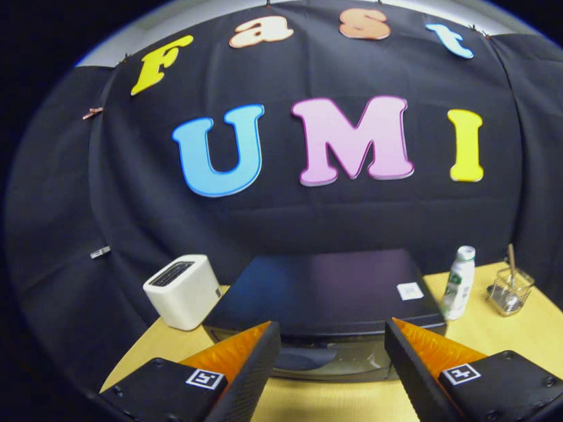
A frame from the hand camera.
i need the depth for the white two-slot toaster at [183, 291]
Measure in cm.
42.5 cm

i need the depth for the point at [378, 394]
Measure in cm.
18.1 cm

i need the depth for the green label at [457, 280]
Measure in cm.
25.9 cm

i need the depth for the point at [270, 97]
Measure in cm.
43.8 cm

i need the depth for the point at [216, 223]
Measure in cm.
55.4 cm

